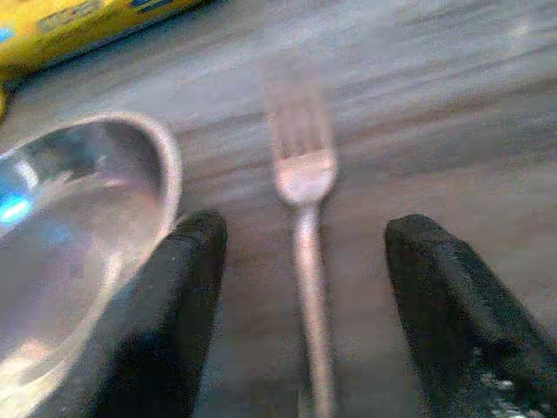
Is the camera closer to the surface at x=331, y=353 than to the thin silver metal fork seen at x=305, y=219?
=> Yes.
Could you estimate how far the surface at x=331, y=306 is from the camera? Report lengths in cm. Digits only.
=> 9.7
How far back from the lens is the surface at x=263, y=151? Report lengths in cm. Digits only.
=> 14.7
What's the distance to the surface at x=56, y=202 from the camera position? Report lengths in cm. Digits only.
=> 16.2
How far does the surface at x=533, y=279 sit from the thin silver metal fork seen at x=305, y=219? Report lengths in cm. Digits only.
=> 6.3
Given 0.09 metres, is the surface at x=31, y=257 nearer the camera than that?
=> No.
